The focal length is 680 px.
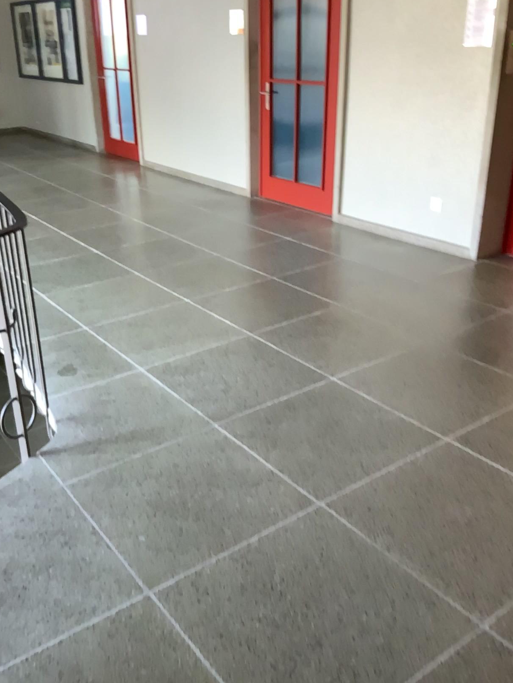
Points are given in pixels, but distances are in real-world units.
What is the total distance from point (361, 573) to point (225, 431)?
95 centimetres

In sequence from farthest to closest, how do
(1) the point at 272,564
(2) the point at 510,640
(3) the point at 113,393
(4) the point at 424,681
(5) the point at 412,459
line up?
(3) the point at 113,393 > (5) the point at 412,459 > (1) the point at 272,564 > (2) the point at 510,640 > (4) the point at 424,681

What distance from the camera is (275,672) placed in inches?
70.6

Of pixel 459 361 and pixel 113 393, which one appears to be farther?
pixel 459 361

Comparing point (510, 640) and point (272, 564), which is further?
point (272, 564)

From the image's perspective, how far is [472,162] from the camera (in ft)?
15.5

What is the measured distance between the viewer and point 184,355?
11.6ft

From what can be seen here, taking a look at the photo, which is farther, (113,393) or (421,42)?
(421,42)

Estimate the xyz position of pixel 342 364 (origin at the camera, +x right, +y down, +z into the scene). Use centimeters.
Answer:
(43, 12, 343)

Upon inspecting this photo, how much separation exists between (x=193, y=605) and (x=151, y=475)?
0.69 metres

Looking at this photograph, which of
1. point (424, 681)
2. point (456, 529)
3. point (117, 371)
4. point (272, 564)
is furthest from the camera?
point (117, 371)

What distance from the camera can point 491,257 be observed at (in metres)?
4.95

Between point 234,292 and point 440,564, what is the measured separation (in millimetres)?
2566

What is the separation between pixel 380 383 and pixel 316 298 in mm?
1156

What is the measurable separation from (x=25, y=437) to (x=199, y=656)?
4.01 ft

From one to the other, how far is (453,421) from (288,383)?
0.78 meters

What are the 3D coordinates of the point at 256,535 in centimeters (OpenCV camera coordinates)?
(0, 65, 228)

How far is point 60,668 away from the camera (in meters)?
1.79

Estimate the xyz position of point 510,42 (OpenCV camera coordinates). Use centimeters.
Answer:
(164, -194, 441)

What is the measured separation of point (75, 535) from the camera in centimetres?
228

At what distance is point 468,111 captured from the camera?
4670 mm

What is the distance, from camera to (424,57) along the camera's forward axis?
4912mm

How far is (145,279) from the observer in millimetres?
4651
